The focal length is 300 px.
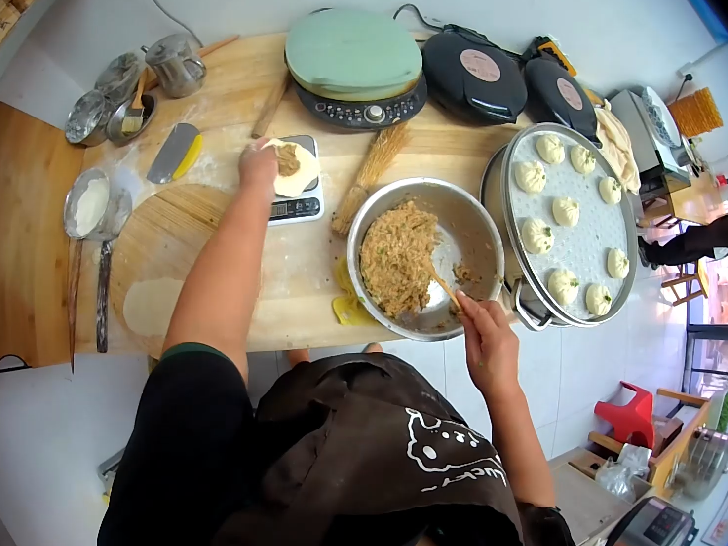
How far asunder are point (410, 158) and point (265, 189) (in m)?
0.328

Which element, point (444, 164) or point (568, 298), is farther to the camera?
point (444, 164)

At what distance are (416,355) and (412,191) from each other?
1073 mm

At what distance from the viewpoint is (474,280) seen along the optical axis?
1.763 ft

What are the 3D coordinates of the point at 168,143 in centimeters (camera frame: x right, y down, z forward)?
(-44.6, -31.1, 55.1)

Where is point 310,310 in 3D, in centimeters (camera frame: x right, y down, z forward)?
(-9.6, 6.7, 53.9)

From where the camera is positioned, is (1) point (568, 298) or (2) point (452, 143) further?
(2) point (452, 143)

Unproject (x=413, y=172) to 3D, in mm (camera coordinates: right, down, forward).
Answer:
(103, -206, 595)

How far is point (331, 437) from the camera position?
0.732 ft

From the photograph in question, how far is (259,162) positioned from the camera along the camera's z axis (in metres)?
0.408

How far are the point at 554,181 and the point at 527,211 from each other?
0.126 metres

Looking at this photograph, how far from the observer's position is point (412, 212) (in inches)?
22.28

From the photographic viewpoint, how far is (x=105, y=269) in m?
0.481

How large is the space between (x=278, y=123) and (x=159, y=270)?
396 millimetres

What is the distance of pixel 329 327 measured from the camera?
0.537 m

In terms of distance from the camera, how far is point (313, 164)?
54.4cm

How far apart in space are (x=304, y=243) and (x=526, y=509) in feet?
1.797

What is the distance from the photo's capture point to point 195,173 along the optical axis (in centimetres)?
54.8

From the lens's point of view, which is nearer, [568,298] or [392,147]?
[568,298]

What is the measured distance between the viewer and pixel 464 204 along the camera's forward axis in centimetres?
51.3

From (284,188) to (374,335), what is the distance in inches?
12.29
